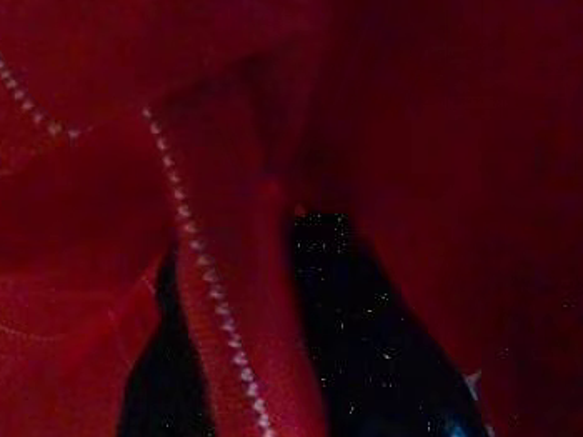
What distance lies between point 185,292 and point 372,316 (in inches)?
0.72

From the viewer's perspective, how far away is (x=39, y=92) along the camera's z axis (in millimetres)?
60

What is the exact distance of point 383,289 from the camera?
68 millimetres

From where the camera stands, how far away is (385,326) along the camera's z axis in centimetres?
6.5

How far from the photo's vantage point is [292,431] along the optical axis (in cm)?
5.6

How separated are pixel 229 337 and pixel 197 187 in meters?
0.01

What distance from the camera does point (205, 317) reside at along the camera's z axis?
0.06 meters

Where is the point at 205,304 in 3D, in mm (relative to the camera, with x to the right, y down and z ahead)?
(-7, 7, 58)

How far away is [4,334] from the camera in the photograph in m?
0.10

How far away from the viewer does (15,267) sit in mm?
89

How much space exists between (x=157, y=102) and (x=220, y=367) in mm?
23

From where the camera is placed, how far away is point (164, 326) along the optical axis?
2.46 inches

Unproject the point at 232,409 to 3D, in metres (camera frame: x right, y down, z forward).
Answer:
(-0.005, 0.016, 0.056)

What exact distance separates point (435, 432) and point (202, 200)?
0.090ft

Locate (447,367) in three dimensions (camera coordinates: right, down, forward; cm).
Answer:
(1.4, 1.4, 6.5)

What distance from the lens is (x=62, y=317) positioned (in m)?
0.10
